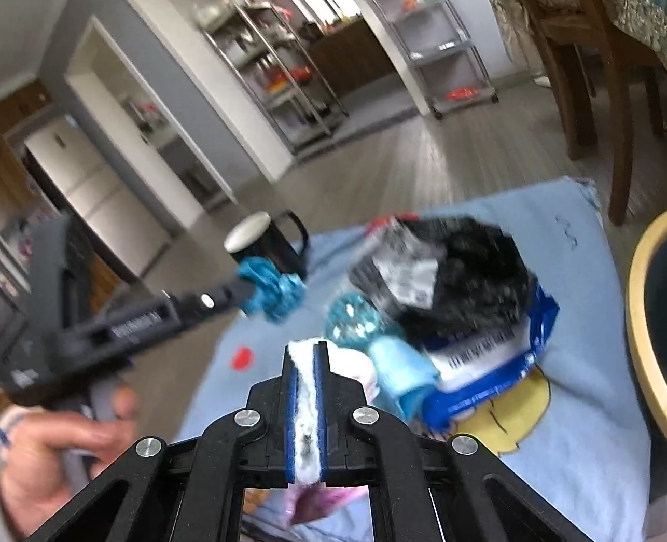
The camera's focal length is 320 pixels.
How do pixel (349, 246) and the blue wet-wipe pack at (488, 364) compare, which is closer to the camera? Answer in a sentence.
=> Of pixel (349, 246) and the blue wet-wipe pack at (488, 364), the one in front from the camera's view is the blue wet-wipe pack at (488, 364).
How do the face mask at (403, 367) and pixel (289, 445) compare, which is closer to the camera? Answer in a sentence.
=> Of the face mask at (403, 367) and pixel (289, 445), the one in front from the camera's view is pixel (289, 445).
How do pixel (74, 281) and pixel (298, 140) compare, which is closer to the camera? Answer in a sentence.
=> Of pixel (74, 281) and pixel (298, 140), the one in front from the camera's view is pixel (74, 281).
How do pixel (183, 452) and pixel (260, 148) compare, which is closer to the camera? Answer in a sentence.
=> Of pixel (183, 452) and pixel (260, 148), the one in front from the camera's view is pixel (183, 452).
